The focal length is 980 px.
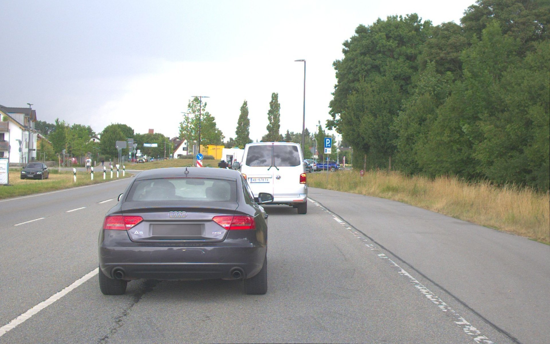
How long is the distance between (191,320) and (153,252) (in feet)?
2.66

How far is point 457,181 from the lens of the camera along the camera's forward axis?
39.2 meters

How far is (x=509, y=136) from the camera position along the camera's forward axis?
40.4 m

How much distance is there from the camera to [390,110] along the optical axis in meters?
64.1

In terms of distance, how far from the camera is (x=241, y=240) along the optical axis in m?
9.79

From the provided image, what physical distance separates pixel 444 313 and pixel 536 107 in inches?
1182

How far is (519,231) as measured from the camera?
77.3 ft

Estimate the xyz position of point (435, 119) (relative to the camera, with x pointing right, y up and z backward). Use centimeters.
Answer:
(915, 275, -5541)

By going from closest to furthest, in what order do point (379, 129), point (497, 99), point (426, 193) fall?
point (426, 193)
point (497, 99)
point (379, 129)

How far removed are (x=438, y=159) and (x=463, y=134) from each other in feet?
6.80

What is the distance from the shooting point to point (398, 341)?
27.3 ft

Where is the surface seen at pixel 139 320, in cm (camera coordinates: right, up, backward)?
(-126, -143, -927)

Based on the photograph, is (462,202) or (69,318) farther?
(462,202)

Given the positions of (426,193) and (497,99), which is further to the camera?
(497,99)

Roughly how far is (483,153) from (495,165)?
0.70 meters

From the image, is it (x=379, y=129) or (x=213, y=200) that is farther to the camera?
(x=379, y=129)

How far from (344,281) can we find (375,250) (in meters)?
4.27

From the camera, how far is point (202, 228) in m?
9.90

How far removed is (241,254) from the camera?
32.0ft

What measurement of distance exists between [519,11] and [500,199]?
36.5m

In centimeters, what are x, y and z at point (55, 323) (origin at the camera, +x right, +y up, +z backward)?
(-201, -142, -906)

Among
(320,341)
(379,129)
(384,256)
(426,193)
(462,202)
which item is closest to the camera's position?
(320,341)

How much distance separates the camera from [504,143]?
3971 cm
